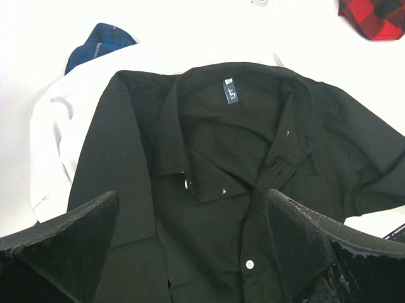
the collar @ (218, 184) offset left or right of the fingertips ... 1.0 inches to the right
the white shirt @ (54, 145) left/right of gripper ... left
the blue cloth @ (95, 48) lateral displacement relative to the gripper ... 6.1 inches to the left
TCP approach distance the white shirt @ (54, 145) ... 5.7 inches
